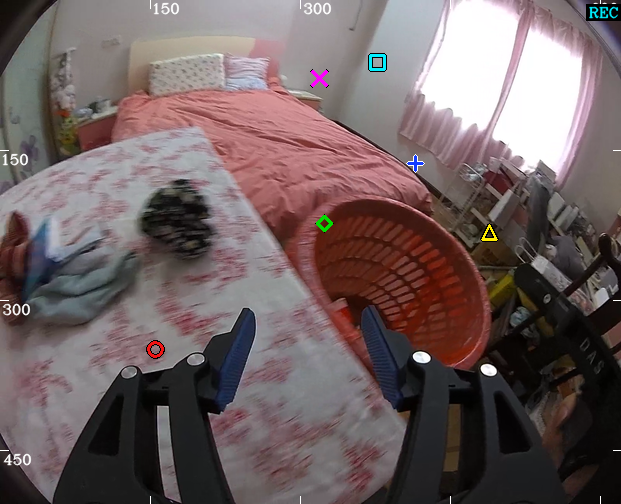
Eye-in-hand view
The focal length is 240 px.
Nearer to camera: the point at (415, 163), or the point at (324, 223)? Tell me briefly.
The point at (324, 223) is nearer.
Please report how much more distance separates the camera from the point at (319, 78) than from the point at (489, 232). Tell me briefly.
by 0.88 m
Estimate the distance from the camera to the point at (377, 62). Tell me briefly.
Roughly 2.15 m.
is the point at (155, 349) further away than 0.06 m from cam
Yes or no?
yes
